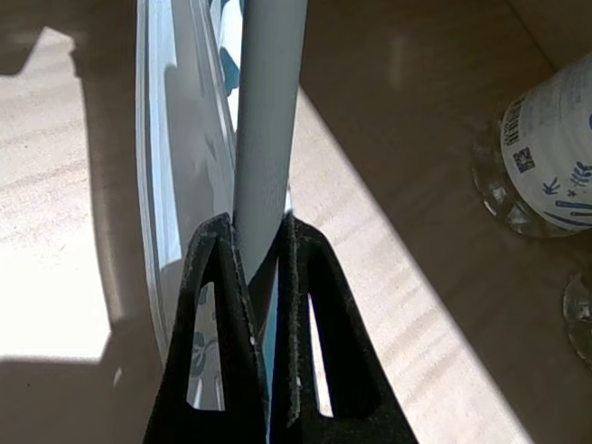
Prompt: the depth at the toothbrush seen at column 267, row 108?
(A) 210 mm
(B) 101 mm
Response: B

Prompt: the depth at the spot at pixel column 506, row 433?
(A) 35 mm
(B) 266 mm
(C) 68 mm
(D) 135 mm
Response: B

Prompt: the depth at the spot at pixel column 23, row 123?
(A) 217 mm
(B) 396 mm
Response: A

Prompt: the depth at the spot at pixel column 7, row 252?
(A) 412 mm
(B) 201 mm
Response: B

